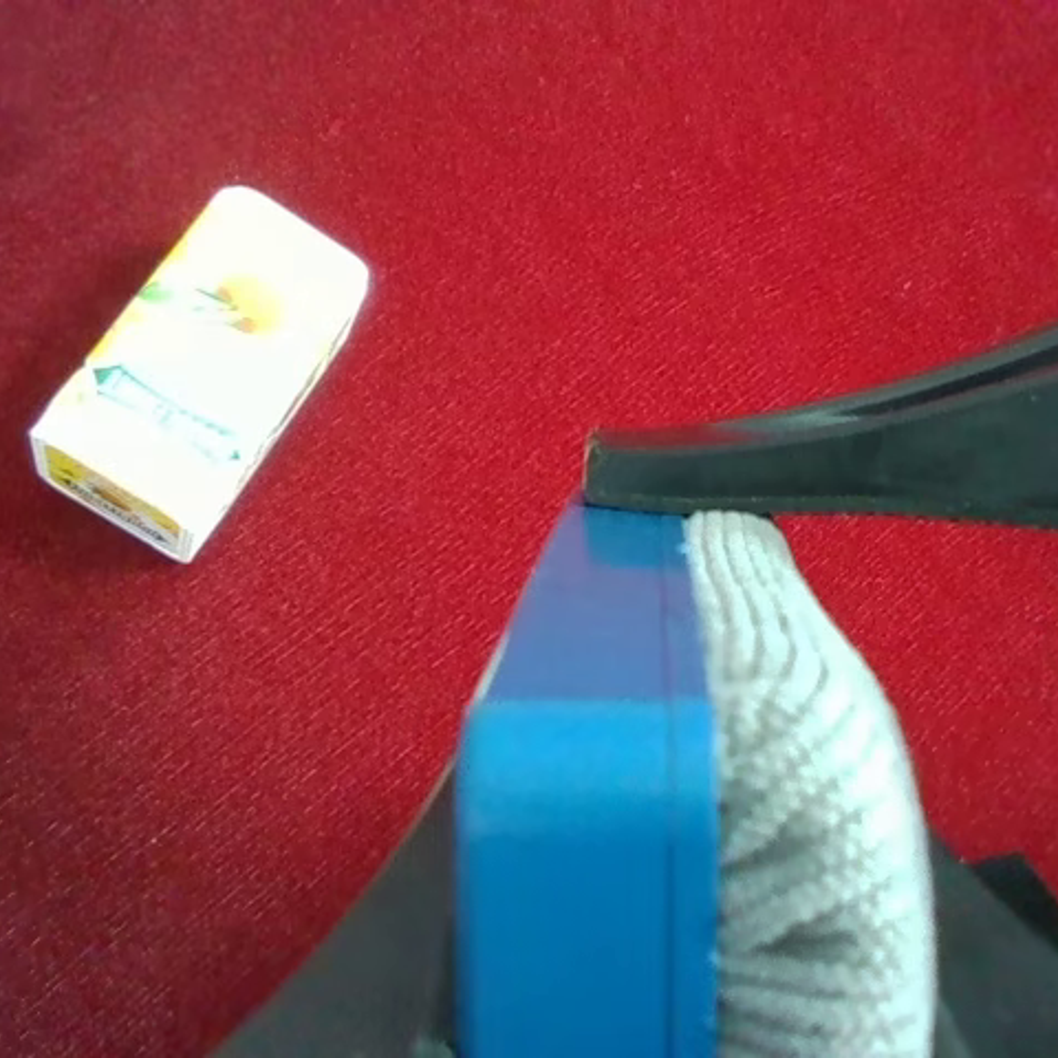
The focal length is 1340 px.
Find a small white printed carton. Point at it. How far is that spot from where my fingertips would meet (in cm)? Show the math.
Where the fingertips would meet: pixel (658, 845), depth ≈ 12.0 cm
Small white printed carton: pixel (206, 364), depth ≈ 30.9 cm
Forward = object depth − fingertip depth = 30.9 − 12.0 = 18.9 cm
Right of the fingertips ≈ -9.8 cm
Down from the fingertips ≈ -6.6 cm
Straight-line distance = √(forward² + right² + down²) = √(18.9² + (-9.8)² + (-6.6)²) = 22.3 cm
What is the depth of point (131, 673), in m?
0.328
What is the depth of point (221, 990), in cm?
31.7
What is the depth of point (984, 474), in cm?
14.1
